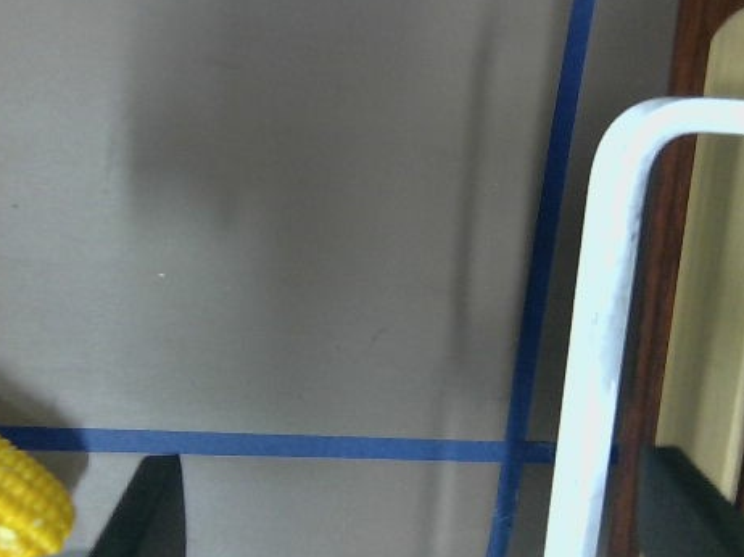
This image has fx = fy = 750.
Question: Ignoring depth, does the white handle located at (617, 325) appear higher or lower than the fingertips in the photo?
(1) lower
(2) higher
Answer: (2) higher

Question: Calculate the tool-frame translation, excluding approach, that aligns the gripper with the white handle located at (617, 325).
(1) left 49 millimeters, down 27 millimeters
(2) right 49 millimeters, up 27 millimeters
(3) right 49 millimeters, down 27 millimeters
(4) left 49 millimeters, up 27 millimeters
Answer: (2) right 49 millimeters, up 27 millimeters

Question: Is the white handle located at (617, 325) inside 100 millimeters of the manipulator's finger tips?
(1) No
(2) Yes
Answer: (2) Yes

